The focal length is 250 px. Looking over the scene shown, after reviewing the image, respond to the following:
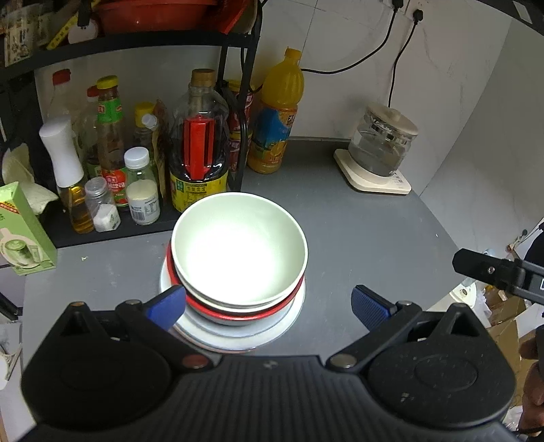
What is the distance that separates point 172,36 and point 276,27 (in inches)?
10.57

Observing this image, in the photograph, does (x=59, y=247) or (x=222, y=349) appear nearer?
(x=222, y=349)

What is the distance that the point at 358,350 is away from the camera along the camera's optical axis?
2.59 inches

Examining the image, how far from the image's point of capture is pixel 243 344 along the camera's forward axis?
317mm

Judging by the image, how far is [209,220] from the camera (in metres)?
0.336

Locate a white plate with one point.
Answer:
(293, 315)

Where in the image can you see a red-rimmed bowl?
(245, 318)

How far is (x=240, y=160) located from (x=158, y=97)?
23.9cm

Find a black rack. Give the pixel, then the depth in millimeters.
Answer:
(238, 102), 358 millimeters

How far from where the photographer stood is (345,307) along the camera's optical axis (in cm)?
42.7

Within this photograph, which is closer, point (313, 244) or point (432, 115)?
point (313, 244)

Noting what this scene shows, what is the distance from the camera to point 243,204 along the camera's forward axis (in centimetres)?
35.1

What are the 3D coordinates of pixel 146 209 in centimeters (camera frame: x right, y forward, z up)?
(-20.6, 40.1, 2.7)

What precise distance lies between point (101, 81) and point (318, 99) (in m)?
0.502

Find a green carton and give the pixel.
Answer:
(24, 231)

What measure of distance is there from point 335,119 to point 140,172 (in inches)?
21.23

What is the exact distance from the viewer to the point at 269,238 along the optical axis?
348mm

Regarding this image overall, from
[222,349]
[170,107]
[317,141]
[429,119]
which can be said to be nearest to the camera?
[222,349]

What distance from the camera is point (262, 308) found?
267 mm

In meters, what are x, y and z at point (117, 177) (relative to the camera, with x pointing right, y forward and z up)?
(-0.255, 0.375, 0.080)

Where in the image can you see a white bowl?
[238,248]

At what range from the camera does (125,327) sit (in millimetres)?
78
